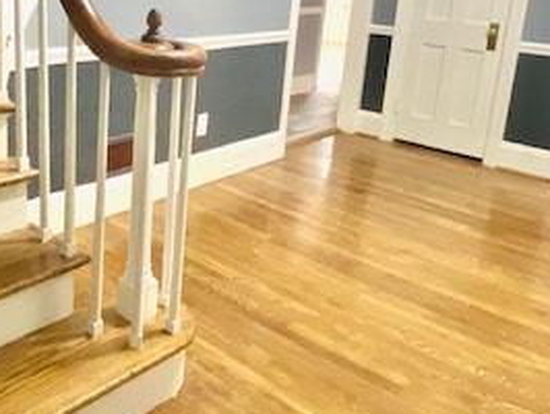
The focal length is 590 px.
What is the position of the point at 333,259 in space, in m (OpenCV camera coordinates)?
(0.22, 0.21, 2.71)

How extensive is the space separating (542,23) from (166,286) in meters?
3.16

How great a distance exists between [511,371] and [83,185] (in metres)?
1.71

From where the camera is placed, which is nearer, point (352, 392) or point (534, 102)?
point (352, 392)

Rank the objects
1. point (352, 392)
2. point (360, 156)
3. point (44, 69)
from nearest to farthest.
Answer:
point (44, 69)
point (352, 392)
point (360, 156)

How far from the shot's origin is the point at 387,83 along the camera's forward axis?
4.35 meters

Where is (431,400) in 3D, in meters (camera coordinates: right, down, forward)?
(0.43, 0.54, 1.98)

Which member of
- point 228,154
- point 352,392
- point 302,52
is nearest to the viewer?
point 352,392

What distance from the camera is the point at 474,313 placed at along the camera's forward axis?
2.48m

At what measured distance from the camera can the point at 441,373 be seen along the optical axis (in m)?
2.11

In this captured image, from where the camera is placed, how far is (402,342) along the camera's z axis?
223 cm

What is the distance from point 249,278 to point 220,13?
145 cm

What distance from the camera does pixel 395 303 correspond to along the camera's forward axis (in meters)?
2.46

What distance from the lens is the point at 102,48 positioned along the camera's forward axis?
1.23m

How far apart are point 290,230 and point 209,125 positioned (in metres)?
0.77

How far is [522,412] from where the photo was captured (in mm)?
2004

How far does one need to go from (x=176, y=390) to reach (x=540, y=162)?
305 cm

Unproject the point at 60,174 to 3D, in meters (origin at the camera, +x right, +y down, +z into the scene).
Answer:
(-0.91, -0.13, 2.41)

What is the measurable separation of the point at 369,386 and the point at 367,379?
3 cm

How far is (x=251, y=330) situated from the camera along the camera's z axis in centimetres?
215

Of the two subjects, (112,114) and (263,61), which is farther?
(263,61)

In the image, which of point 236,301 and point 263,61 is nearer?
point 236,301

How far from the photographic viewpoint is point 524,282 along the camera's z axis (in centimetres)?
277
